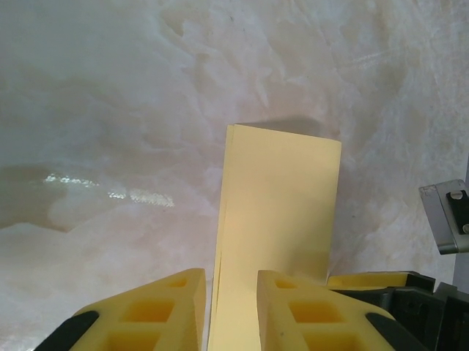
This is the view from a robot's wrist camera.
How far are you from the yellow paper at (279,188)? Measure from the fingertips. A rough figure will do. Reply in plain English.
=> About 0.10 metres straight-line.
